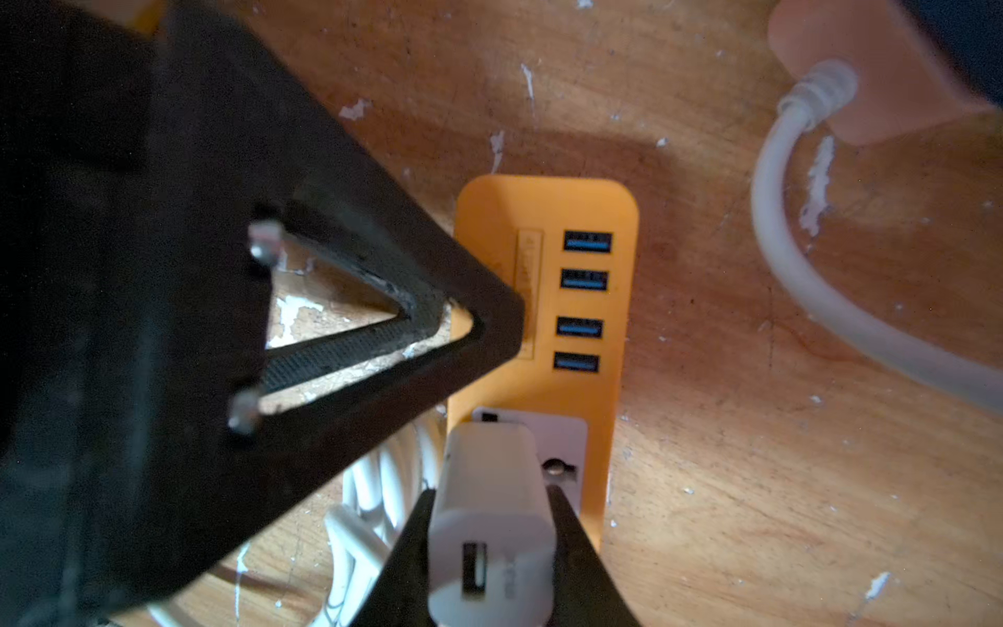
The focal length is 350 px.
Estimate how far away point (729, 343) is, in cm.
12.2
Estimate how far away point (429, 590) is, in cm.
6.7
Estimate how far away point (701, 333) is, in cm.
12.2
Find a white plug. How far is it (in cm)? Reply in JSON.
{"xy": [492, 536], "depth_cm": 6.7}
